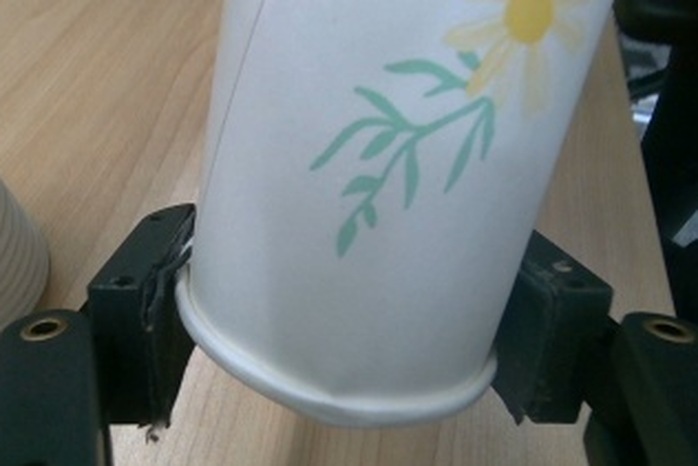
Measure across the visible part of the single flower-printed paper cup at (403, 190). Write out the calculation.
Physical size: about 4.9 cm
Endpoints: (206, 158), (535, 213)
Size in pixels = sqrt((535 - 206)^2 + (213 - 158)^2) = 334 px
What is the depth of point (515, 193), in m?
0.066
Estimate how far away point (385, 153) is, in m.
0.061
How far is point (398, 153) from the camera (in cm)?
6.0
